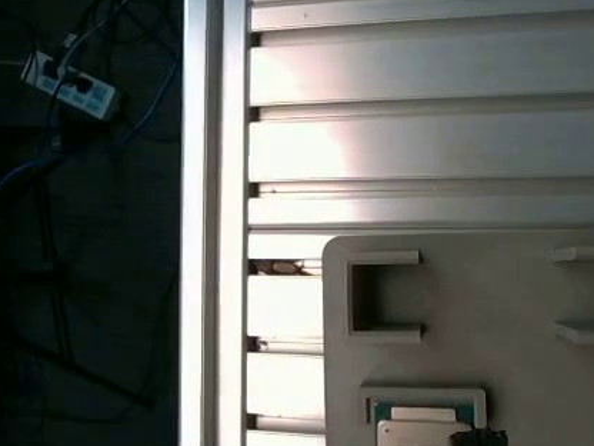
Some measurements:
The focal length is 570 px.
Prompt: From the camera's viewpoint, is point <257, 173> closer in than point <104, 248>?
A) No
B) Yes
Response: B)

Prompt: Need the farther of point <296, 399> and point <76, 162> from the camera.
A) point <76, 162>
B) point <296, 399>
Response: A)

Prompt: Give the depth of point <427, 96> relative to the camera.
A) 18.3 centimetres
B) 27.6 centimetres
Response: B)

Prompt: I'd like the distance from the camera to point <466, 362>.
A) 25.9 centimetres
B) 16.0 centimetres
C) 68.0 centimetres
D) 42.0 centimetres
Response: A)

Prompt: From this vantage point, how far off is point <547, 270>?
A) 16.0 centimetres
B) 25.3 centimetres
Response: B)

